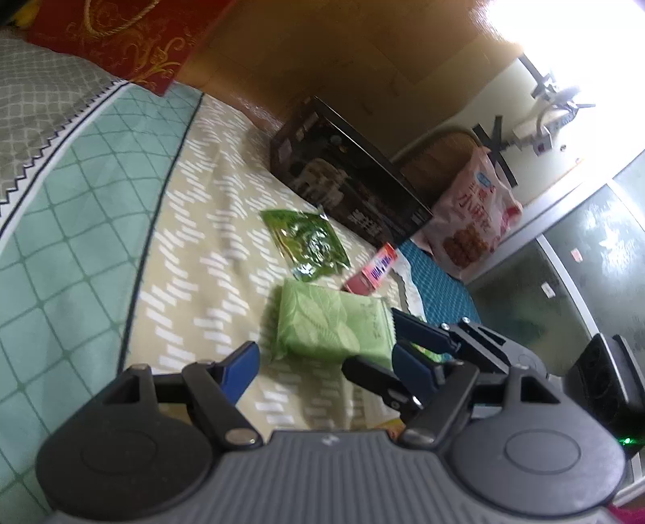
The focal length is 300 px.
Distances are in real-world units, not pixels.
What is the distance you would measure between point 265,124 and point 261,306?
0.962 ft

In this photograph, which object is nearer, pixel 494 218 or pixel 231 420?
pixel 231 420

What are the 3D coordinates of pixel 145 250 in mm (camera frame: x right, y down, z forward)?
(-91, -13, 128)

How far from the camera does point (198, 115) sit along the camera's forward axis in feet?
0.788

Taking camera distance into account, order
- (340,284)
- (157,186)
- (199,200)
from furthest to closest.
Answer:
(340,284)
(199,200)
(157,186)

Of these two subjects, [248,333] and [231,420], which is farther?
[248,333]

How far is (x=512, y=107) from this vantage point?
16.15 inches

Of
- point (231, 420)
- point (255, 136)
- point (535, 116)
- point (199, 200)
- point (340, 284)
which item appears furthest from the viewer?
point (535, 116)

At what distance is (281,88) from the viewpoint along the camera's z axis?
1.127 feet

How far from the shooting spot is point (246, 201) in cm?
22.5

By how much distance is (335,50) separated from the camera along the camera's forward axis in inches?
12.18

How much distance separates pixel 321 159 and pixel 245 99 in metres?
0.174

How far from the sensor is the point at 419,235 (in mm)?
519

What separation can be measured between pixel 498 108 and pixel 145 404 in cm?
59.8

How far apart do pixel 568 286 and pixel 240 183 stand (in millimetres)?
693

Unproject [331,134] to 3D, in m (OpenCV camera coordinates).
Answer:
(0.002, -0.135, 0.262)

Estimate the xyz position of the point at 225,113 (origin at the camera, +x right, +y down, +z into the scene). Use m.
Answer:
(-0.115, -0.180, 0.281)

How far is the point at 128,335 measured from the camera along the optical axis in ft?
0.328

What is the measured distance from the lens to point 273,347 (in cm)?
16.2

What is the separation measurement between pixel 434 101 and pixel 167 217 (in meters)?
0.414

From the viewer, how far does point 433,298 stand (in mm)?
411

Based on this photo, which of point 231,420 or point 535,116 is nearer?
point 231,420

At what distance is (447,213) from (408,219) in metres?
0.186
